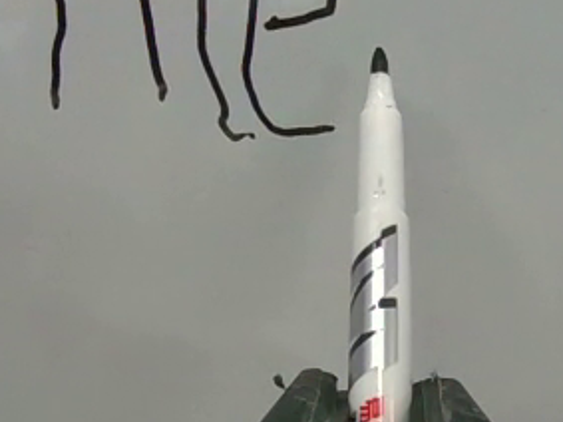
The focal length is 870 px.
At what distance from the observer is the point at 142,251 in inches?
8.19

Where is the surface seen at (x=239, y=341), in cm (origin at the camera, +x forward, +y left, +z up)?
(21.6, 1.0, -3.2)

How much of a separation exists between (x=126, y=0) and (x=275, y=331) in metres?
0.083

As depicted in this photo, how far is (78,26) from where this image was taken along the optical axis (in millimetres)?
186

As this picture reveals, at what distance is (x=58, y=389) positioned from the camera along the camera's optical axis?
231 mm

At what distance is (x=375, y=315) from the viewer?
132 millimetres

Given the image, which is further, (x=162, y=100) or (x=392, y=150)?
(x=162, y=100)

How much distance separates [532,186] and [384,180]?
0.179 feet

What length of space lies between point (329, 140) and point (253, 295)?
0.145 feet

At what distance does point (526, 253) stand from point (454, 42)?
0.168 ft

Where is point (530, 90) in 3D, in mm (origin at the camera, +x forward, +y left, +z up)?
(175, -51, 25)

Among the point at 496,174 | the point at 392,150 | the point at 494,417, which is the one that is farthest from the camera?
the point at 494,417

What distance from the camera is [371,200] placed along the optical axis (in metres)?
0.143

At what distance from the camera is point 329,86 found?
0.183m

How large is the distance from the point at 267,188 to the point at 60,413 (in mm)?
89

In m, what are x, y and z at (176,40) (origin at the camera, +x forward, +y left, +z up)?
(0.184, 0.021, 0.034)

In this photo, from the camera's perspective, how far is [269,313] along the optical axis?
0.210 meters

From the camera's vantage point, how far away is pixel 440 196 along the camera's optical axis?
0.189 meters

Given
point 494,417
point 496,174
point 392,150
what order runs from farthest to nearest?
point 494,417 > point 496,174 > point 392,150

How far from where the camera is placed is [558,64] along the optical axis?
172 mm

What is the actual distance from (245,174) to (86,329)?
61 mm
